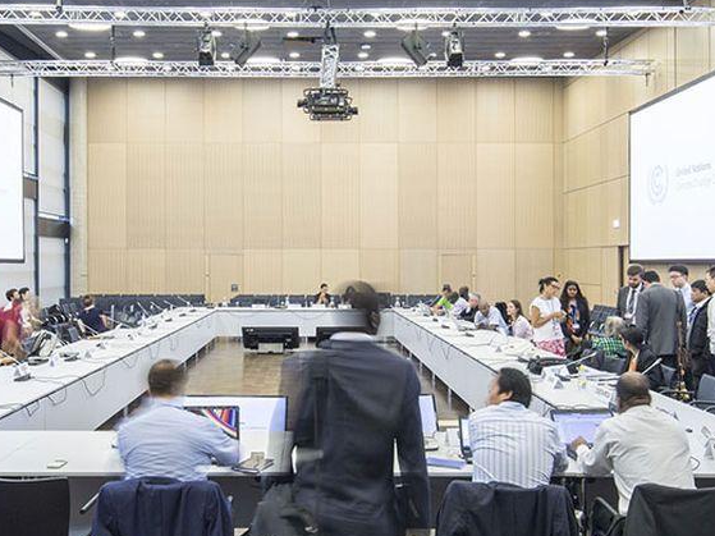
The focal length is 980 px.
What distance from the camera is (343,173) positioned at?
69.4 ft

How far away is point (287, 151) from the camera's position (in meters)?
21.1

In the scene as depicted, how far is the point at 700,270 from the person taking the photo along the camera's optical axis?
559 inches

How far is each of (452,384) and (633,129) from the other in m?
7.30

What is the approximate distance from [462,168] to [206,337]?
24.0 ft

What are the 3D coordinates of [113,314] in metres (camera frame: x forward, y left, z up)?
(18.26, 4.63, -0.87)

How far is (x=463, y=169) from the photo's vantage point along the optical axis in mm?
21237

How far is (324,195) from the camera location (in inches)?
831

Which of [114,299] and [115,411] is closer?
[115,411]

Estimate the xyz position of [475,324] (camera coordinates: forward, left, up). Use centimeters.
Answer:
(1290, -153, -74)

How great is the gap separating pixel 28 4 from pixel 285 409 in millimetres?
13629

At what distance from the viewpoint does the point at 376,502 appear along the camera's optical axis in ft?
8.90

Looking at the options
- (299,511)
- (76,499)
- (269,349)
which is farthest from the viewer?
(269,349)

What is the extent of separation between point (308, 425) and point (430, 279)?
18.4 m

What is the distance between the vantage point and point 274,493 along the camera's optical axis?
9.18ft

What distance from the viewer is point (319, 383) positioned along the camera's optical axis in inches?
108

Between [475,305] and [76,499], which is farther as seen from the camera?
[475,305]

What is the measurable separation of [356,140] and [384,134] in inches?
24.2

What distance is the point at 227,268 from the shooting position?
21.0m

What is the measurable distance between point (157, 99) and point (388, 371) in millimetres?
19168

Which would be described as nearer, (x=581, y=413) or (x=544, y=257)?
(x=581, y=413)

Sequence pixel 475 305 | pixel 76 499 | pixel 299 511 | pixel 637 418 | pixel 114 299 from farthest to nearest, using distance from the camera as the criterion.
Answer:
pixel 114 299, pixel 475 305, pixel 76 499, pixel 637 418, pixel 299 511

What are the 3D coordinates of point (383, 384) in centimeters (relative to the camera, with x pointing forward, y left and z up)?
(276, -7, -33)
